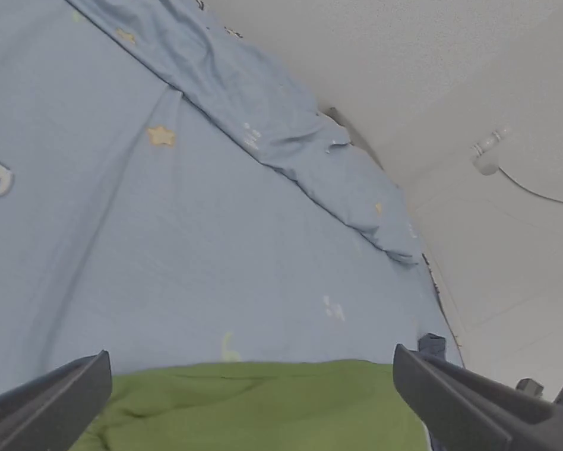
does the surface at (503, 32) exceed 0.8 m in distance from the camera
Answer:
Yes.
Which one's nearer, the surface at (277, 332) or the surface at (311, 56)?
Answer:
The surface at (277, 332).
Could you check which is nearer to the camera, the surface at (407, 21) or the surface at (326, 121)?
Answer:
The surface at (326, 121).
